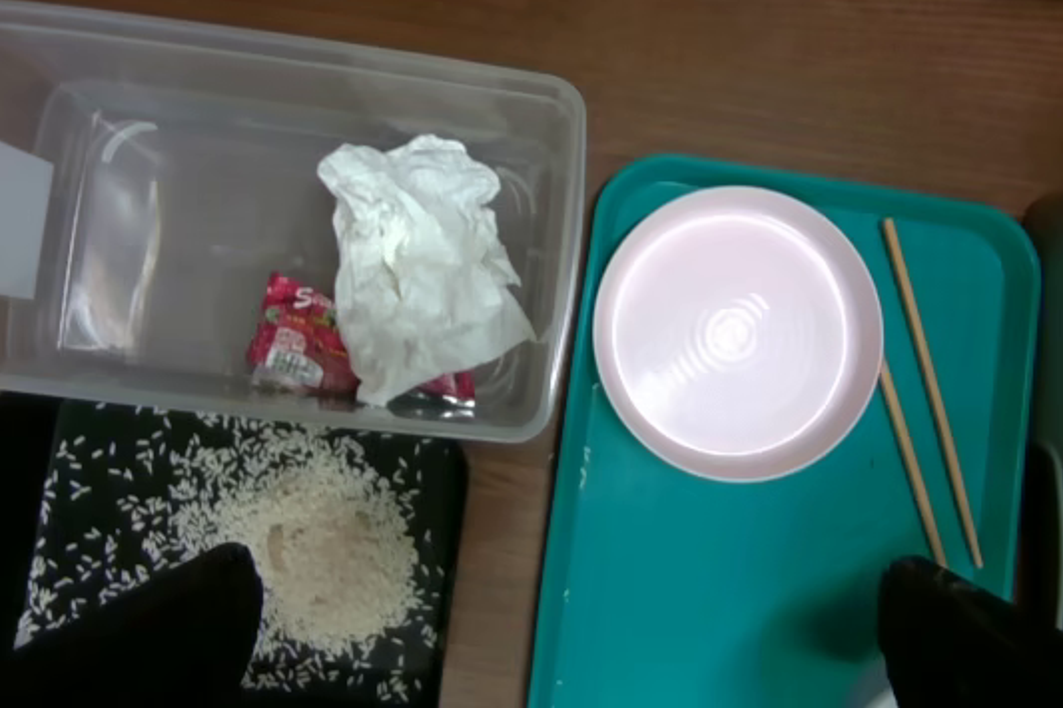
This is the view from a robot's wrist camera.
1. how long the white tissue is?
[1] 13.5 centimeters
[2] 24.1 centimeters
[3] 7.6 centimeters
[1] 13.5 centimeters
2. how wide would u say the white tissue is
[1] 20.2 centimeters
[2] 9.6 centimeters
[2] 9.6 centimeters
